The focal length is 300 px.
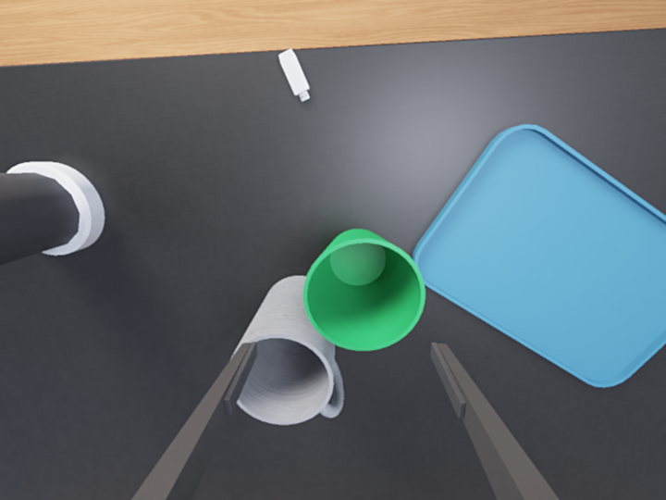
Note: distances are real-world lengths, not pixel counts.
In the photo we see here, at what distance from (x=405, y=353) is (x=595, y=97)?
30.3cm

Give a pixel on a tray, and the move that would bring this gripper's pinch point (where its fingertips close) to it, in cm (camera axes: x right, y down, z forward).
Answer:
(553, 256), offset (21.7, -4.4, 14.8)

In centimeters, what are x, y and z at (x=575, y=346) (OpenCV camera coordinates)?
(26.7, 10.6, 33.2)

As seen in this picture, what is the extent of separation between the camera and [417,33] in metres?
0.894

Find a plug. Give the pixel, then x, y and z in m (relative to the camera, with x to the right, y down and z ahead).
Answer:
(294, 74), at (-0.034, -0.154, 0.265)

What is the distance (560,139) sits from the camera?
0.278 meters

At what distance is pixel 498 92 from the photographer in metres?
0.269

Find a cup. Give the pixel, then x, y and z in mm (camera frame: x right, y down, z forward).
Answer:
[363,292], at (31, 43, 306)

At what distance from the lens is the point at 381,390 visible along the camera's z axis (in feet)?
1.180

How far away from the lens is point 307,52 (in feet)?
0.871

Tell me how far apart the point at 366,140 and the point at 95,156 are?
10.38 inches

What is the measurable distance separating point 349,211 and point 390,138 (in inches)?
3.08

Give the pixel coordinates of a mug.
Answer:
(289,364)

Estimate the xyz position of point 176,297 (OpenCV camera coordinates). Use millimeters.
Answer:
(-173, 53, 335)

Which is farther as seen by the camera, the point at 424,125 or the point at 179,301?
the point at 179,301

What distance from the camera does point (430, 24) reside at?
88.6cm

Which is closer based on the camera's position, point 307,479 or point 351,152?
point 351,152

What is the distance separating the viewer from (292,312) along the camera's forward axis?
0.803 feet

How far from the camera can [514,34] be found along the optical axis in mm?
887

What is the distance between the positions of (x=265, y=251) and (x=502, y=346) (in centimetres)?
28.2
